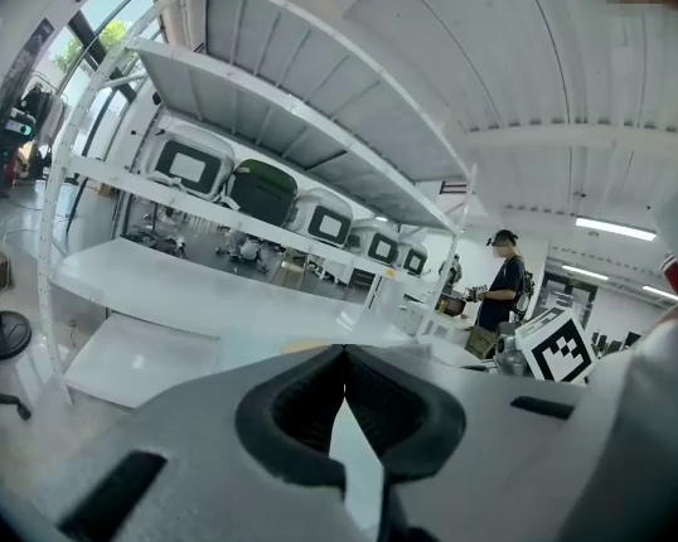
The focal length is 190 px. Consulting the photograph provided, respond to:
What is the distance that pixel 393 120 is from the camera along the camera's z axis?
89.7 centimetres

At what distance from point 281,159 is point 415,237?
4.126 feet

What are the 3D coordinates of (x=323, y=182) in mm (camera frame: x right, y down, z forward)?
(-112, -622, 1236)

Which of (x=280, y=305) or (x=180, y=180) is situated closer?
(x=180, y=180)

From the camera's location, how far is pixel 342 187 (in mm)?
1268

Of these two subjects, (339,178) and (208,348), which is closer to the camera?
(208,348)

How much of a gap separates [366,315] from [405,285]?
58.7 cm

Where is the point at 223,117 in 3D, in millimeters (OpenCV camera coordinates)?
(-593, -761, 691)

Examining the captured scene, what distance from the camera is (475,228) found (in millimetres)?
4365

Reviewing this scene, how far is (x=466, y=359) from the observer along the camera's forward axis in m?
1.01

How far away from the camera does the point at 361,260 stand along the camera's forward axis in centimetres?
81.9

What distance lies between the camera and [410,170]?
57.18 inches

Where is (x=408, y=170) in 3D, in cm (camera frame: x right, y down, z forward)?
(61.5, -86.7, 145.7)

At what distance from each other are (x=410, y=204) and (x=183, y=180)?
46.93 inches

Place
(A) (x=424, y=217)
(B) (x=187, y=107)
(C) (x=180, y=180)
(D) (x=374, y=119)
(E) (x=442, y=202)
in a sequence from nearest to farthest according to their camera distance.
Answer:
1. (C) (x=180, y=180)
2. (B) (x=187, y=107)
3. (D) (x=374, y=119)
4. (A) (x=424, y=217)
5. (E) (x=442, y=202)

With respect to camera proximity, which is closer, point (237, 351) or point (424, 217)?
point (237, 351)

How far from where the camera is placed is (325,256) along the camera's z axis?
28.55 inches

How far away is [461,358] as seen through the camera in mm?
1011

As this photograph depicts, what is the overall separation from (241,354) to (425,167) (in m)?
1.64

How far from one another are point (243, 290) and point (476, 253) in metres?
5.26

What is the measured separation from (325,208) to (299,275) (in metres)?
2.20

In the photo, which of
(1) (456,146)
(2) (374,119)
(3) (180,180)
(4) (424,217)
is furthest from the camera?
(1) (456,146)

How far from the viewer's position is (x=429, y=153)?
1.07 meters
